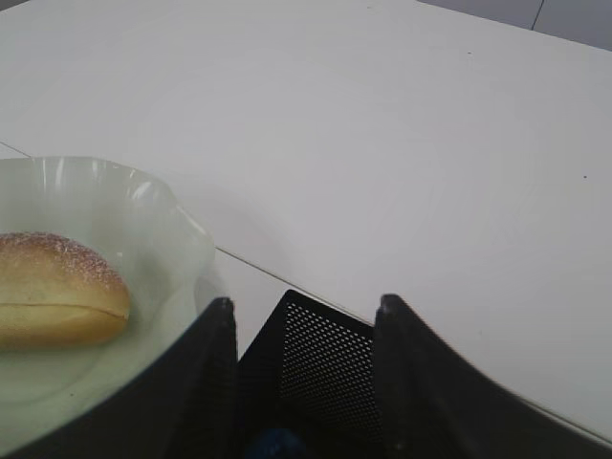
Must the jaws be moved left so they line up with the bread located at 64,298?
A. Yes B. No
A
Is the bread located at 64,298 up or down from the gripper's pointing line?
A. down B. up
A
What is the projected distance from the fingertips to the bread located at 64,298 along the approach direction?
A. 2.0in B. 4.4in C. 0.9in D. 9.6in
B
